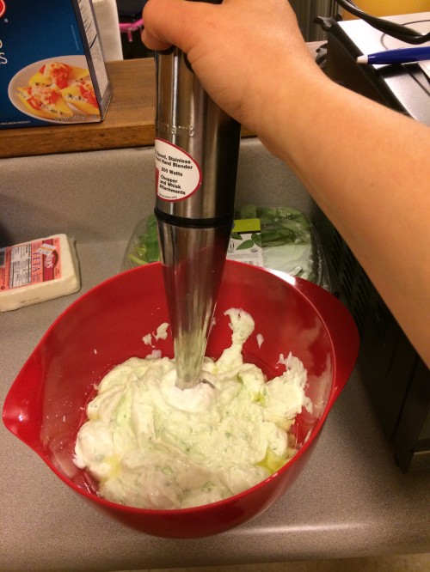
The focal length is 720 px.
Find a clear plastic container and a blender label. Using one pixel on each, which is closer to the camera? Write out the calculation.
Clear plastic container: pixel (269, 239), depth ≈ 82.9 cm
Blender label: pixel (175, 172), depth ≈ 49.9 cm
Comparison: 49.9 < 82.9
Closer to the camera: blender label
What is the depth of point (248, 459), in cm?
61.3
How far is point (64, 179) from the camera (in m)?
0.831
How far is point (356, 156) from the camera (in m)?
0.427
